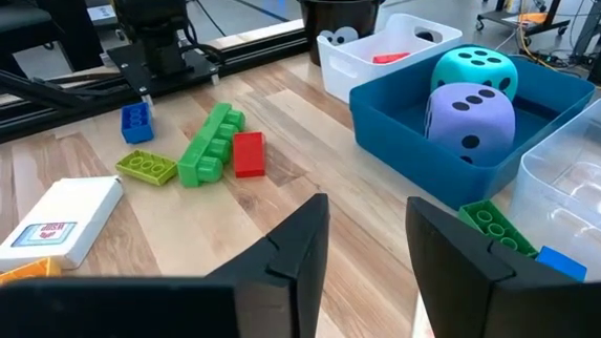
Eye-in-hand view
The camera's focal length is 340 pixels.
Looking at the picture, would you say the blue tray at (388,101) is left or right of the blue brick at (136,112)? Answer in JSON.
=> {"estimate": "right"}
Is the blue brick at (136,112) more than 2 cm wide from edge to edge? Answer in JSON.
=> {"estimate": true}
